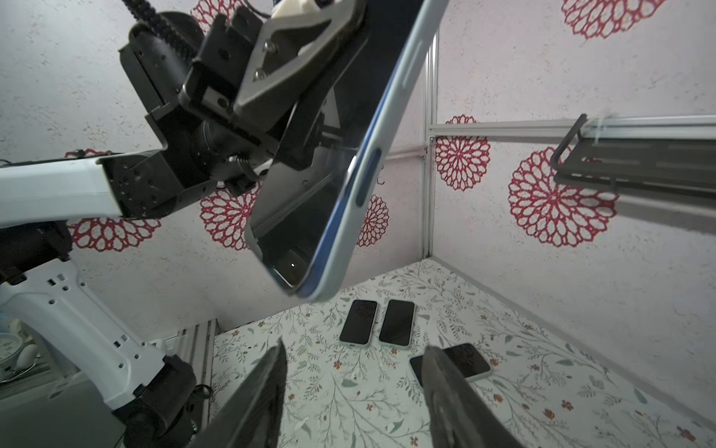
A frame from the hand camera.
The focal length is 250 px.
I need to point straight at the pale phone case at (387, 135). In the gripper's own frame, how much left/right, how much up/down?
0.013m to the right, 0.071m up

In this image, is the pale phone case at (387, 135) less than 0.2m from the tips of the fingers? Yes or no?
Yes

